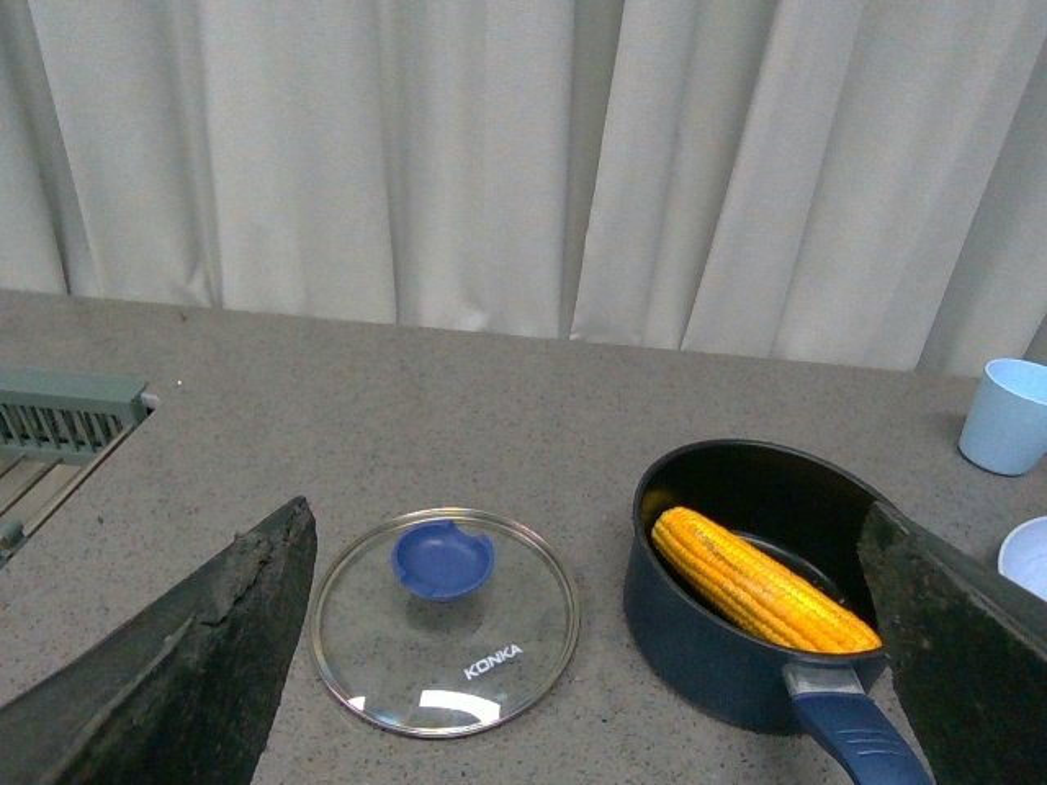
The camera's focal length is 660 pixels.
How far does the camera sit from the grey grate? Roughly 0.613 m from the viewpoint.
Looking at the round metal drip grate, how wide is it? No round metal drip grate in view, so I can't say.
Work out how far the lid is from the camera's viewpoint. Close to 0.412 m.
